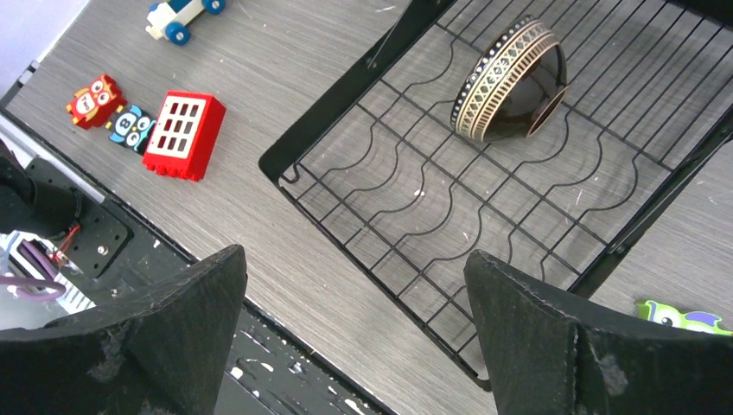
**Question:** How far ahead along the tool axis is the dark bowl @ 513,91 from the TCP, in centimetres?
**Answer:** 17

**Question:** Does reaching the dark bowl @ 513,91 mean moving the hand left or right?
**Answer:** right

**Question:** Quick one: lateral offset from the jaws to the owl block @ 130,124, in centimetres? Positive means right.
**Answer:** -29

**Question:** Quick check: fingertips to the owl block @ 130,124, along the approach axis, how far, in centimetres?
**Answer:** 30

